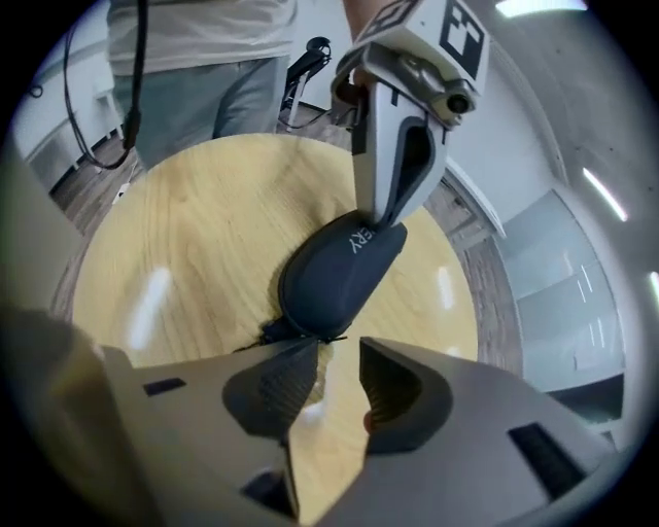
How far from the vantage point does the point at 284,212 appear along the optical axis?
18.2 centimetres

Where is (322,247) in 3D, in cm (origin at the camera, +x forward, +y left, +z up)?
(12.1, 0.7, 1.0)

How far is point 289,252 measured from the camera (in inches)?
6.38

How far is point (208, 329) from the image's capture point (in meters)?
0.11

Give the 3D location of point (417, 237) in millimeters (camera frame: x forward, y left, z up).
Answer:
(251, -149, 39)

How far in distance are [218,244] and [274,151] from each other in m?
0.20

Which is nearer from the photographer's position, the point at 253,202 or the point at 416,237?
the point at 253,202

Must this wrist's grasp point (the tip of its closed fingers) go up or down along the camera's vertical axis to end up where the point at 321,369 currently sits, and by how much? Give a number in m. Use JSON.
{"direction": "down", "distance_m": 0.046}

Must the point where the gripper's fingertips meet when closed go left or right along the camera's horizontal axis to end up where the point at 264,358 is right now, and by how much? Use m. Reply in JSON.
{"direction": "left", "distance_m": 0.028}

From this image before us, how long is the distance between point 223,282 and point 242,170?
0.17 metres

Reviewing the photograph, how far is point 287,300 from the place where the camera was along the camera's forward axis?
0.361 ft

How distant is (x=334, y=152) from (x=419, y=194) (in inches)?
9.90

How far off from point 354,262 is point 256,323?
3.91 inches

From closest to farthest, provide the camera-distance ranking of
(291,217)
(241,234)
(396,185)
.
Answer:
(396,185) → (241,234) → (291,217)

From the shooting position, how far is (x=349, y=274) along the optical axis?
0.12 metres

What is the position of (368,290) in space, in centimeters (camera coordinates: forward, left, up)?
(12.2, -2.9, -2.5)

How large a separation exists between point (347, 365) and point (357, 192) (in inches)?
6.14

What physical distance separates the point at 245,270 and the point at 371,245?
11.9 cm

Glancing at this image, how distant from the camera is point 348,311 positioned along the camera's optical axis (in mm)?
109

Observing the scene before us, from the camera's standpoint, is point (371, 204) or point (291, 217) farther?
point (291, 217)

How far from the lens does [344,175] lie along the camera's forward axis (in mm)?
260

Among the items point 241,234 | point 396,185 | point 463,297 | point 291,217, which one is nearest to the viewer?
point 396,185

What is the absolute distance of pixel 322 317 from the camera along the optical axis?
0.11 metres

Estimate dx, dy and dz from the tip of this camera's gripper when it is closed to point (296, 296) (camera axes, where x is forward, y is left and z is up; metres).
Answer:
(0.002, 0.019, 0.026)

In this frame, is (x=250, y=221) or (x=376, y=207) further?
(x=250, y=221)

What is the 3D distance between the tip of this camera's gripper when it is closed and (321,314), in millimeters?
14

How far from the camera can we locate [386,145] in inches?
3.46
